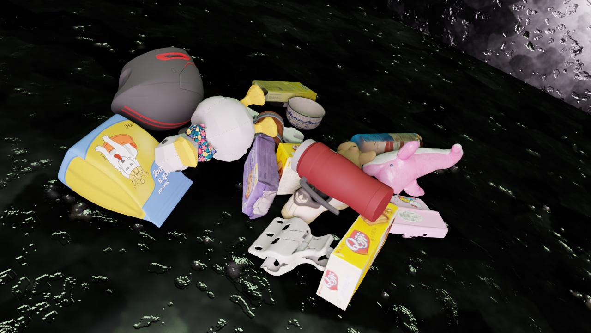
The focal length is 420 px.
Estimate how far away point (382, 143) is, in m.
1.206
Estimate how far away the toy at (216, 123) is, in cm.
88.0
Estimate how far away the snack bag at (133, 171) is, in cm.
82.6
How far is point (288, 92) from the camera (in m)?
1.314
